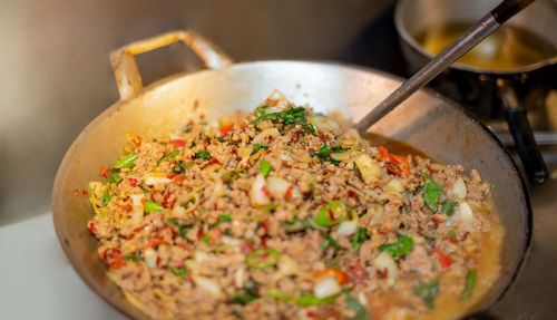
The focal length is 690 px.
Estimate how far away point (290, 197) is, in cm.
52.5
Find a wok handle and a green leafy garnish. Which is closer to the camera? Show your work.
Wok handle: pixel (155, 42), depth: about 62.1 cm
Green leafy garnish: pixel (302, 299), depth: about 49.5 cm
Compare the depths: 49.5 < 62.1
Answer: green leafy garnish
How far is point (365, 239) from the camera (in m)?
0.534
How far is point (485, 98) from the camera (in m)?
0.689
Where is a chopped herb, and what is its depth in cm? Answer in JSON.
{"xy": [286, 118], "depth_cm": 60.2}
